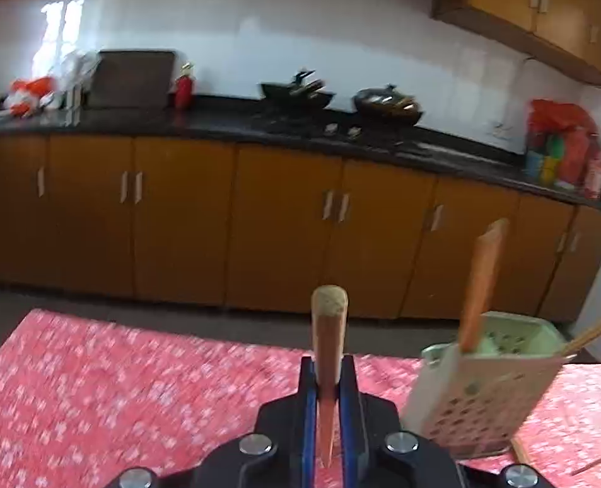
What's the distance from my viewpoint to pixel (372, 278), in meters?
1.550 m
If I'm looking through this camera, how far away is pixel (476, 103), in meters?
1.831 m
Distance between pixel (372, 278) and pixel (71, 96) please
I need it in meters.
1.651 m
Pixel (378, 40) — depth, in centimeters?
168.5 cm
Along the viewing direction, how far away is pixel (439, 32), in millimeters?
1680 mm
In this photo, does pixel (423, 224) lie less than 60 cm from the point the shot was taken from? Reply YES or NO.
NO
